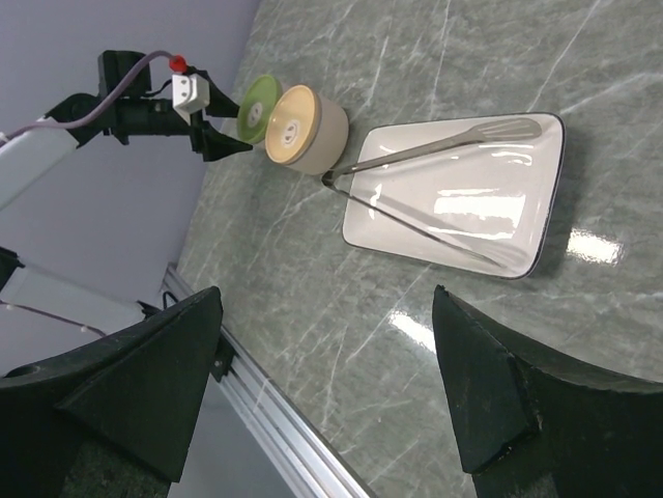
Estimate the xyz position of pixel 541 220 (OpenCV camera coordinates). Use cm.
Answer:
(17.4, -2.3, 35.0)

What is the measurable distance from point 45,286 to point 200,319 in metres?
0.598

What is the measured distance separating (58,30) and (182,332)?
88.7cm

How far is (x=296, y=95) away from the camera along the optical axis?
23.06 inches

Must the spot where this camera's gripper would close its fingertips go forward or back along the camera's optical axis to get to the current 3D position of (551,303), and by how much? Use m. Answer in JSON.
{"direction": "forward", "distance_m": 0.210}

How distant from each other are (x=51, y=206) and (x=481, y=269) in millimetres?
843

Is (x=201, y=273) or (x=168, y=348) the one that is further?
(x=201, y=273)

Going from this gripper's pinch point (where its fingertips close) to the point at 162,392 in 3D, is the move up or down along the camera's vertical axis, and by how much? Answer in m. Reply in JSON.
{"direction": "down", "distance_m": 0.018}

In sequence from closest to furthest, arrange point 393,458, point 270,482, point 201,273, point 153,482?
point 153,482 → point 393,458 → point 270,482 → point 201,273

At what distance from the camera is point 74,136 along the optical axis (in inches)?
22.23

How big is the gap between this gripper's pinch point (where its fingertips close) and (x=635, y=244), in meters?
0.298

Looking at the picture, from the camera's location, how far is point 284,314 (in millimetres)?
635

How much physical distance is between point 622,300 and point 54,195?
0.950 meters

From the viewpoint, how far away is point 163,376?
0.331 ft

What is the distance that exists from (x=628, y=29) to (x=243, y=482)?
2.442 ft

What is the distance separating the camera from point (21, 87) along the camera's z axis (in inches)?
28.79

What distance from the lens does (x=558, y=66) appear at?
391 mm

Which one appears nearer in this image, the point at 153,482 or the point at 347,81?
the point at 153,482

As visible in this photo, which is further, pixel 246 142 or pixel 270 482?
pixel 246 142

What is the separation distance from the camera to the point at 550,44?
400 mm

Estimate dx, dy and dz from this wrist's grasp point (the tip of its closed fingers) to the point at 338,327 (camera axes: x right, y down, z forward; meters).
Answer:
(0.004, 0.089, 0.396)

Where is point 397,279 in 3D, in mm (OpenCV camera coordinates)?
(69, 39, 488)

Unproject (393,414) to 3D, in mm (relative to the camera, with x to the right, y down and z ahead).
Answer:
(61, 189, 460)

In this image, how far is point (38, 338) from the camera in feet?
2.869

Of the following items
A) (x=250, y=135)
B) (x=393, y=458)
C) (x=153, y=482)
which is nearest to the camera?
(x=153, y=482)

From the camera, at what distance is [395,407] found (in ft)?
1.506
